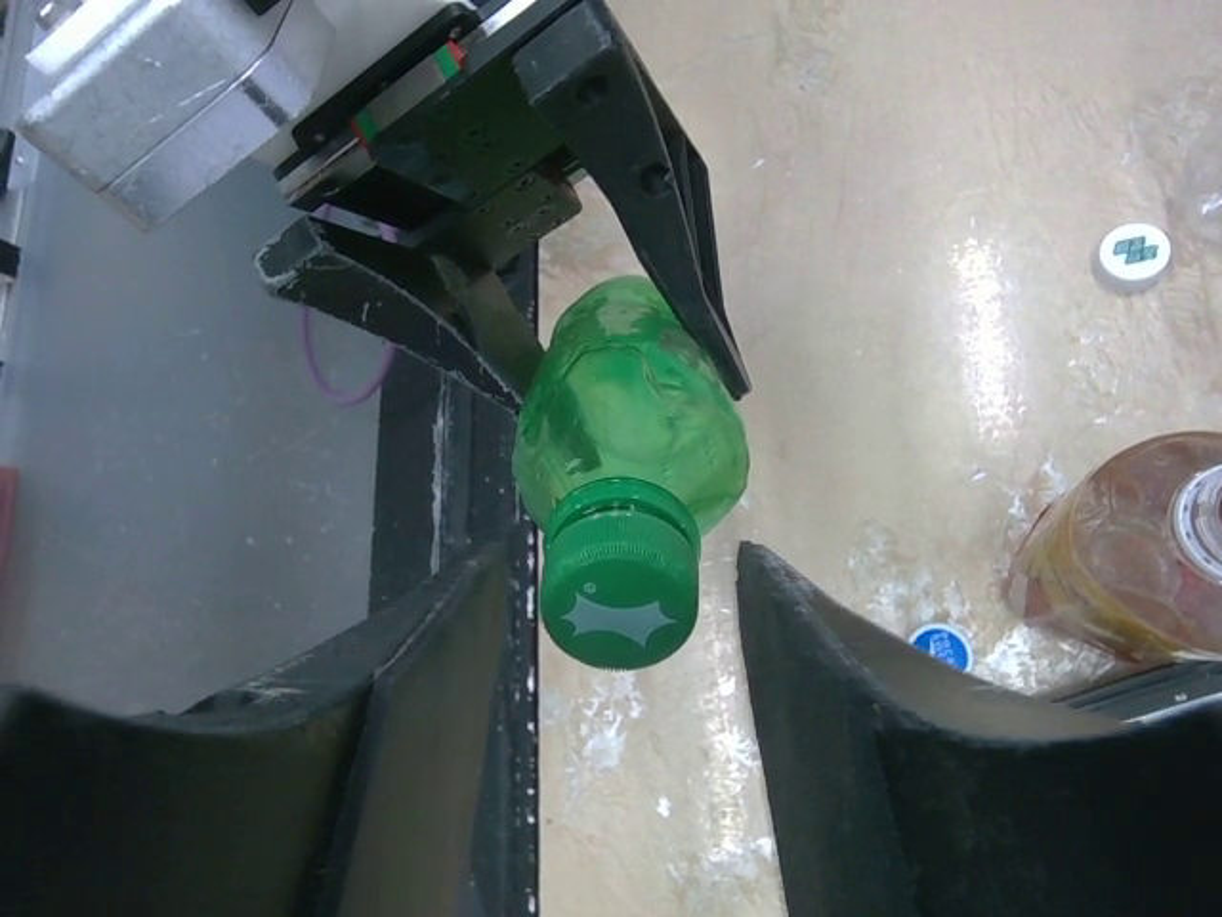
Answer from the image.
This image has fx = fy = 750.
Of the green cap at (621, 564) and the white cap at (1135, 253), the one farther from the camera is the white cap.
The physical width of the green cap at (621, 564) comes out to 0.028 metres.
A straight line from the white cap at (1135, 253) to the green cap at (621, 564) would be 0.343 metres long.
